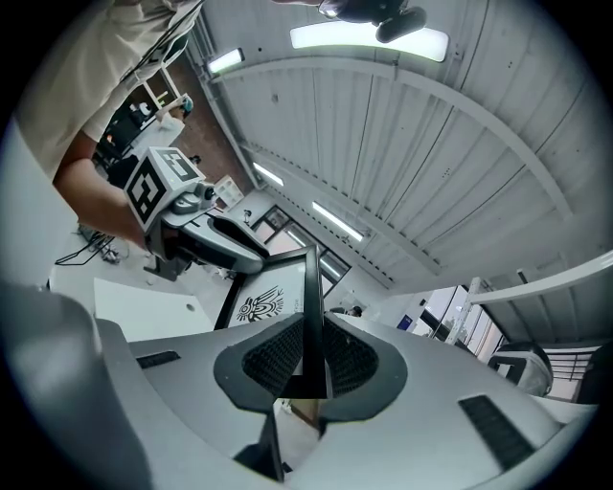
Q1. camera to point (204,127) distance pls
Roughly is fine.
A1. Around 269 cm

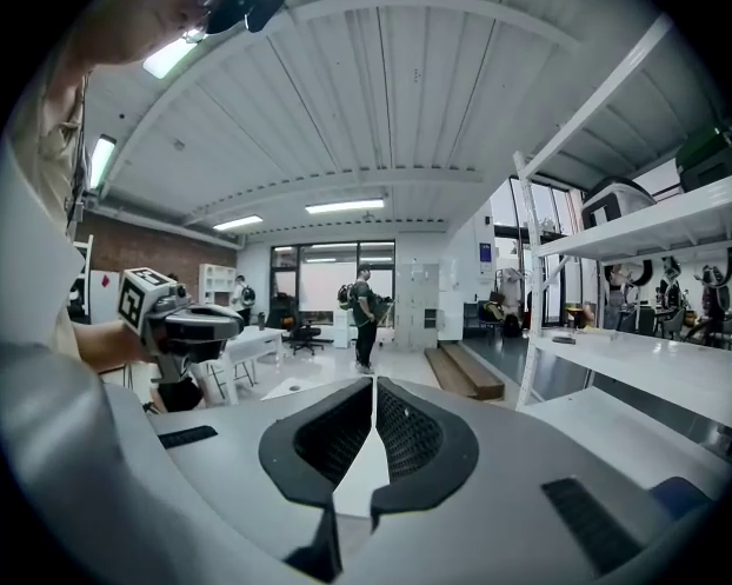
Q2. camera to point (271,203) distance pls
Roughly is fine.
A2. Around 300 cm

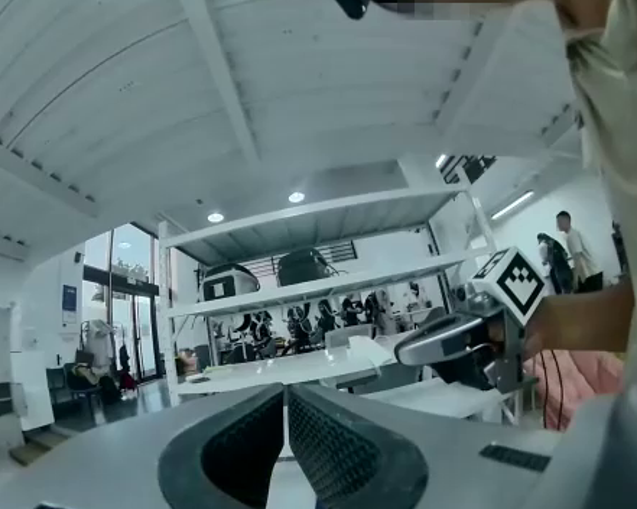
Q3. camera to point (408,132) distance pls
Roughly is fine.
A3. Around 216 cm

